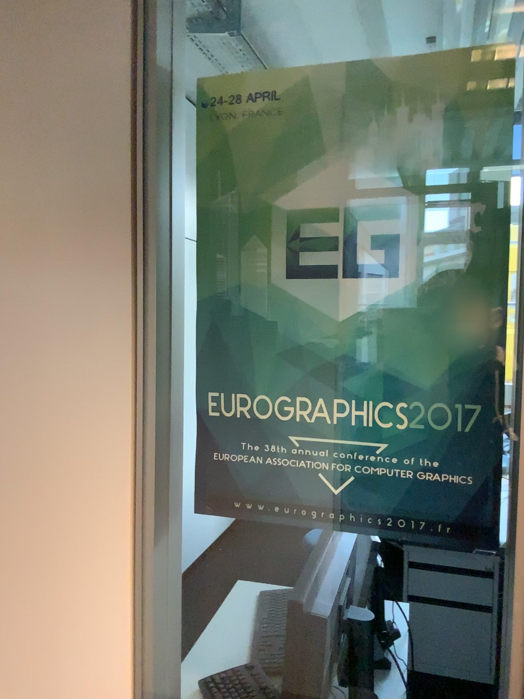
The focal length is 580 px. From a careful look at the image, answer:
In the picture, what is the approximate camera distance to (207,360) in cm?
84

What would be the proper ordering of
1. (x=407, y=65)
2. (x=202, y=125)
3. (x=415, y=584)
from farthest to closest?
(x=415, y=584)
(x=202, y=125)
(x=407, y=65)

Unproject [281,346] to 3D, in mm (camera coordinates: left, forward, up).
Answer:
(-28, 794, -7)

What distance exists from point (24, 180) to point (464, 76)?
0.57m

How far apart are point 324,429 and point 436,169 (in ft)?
1.18

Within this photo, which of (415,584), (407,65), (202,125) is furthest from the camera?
(415,584)

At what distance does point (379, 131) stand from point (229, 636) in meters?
1.51

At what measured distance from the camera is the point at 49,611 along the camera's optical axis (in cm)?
79

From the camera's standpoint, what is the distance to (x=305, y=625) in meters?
1.01

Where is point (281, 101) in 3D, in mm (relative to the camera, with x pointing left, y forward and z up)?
(-27, 780, 323)

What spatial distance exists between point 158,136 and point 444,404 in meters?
0.49

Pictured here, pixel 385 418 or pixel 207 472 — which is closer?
pixel 385 418

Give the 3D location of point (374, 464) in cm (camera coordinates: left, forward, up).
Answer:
(-15, 76, -16)

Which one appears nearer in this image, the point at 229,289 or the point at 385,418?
the point at 385,418

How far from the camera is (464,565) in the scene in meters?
1.31

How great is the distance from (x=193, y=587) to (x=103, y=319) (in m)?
1.63

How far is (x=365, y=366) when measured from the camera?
757mm

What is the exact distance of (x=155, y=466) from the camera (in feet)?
2.46

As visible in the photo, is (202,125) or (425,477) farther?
(202,125)

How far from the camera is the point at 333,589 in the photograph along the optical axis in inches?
40.7

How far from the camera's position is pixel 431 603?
4.39 feet

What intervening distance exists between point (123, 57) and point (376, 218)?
14.8 inches

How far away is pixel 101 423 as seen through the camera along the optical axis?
0.76m
